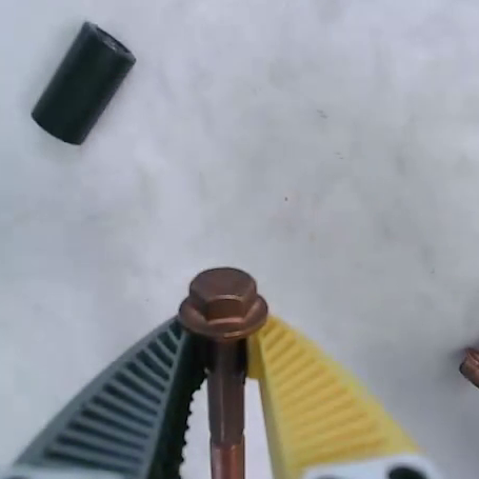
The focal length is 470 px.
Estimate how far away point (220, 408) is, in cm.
12.5
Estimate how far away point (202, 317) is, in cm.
11.7
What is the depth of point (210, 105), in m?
0.184
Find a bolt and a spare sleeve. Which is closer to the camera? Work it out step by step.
Bolt: pixel (220, 304), depth ~ 11.5 cm
Spare sleeve: pixel (83, 82), depth ~ 16.6 cm
Compare the depths: 11.5 < 16.6
Closer: bolt
